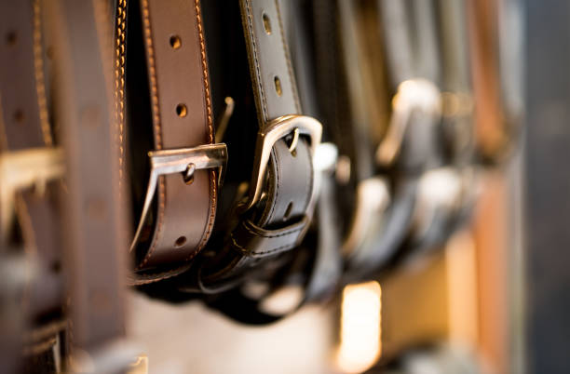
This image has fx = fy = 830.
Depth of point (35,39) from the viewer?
approximately 36.8 cm

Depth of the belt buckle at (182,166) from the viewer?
approximately 35.8 cm

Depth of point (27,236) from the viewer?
approximately 35.4 cm

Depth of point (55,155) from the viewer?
approximately 34.3 cm

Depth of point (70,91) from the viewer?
approximately 31.3 cm

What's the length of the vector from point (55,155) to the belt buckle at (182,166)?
approximately 5.3 cm

